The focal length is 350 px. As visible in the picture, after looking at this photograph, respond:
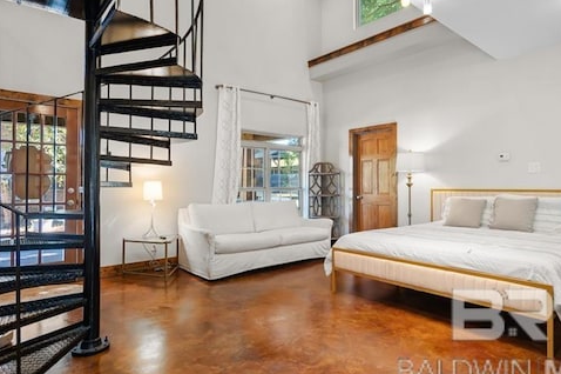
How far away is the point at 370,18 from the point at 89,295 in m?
5.72

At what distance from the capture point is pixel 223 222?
4.77 m

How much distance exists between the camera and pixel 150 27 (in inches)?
102

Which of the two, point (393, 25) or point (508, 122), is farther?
point (393, 25)

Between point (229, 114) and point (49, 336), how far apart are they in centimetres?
393

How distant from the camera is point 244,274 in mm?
4468

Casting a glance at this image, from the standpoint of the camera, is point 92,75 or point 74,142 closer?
point 92,75

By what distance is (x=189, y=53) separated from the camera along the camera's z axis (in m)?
5.13

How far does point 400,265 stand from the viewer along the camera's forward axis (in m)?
2.98

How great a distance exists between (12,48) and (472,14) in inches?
185

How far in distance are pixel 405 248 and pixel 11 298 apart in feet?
12.1

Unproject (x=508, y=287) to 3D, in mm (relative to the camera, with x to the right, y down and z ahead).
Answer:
(1568, 690, 2267)

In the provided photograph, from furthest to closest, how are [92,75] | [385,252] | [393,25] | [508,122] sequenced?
[393,25] > [508,122] > [385,252] > [92,75]

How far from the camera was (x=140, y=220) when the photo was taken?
16.0ft

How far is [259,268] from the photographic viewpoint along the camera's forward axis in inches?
185

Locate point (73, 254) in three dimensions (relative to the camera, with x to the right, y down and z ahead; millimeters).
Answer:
(-2396, 792, 4313)

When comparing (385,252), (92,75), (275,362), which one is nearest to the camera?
(275,362)

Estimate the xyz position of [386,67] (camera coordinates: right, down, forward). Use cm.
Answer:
(173, -193, 559)

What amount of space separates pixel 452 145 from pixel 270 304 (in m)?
3.30

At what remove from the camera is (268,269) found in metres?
4.70

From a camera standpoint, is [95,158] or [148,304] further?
[148,304]

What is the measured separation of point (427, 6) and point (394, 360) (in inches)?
107

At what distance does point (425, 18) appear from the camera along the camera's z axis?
4.58 meters
